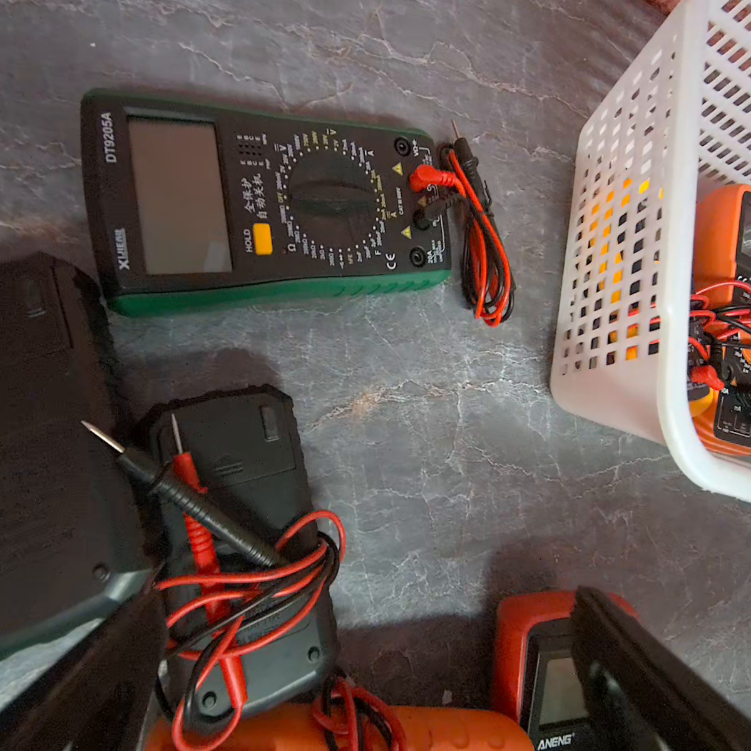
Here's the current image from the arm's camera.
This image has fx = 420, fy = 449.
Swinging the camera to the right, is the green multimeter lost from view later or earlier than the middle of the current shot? earlier
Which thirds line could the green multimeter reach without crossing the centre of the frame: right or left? left
